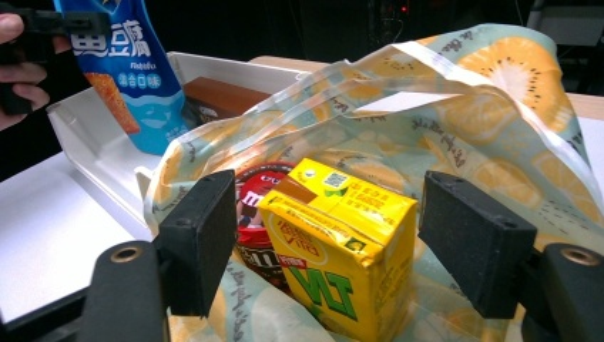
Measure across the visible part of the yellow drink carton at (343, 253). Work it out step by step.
True size ≈ 7.7 cm
Edge pixels: (264, 222), (408, 278)
Size in the image = √((408 − 264)² + (278 − 222)²) = 155 px
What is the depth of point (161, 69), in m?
0.332
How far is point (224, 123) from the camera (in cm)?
24.8
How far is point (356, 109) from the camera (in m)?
0.219
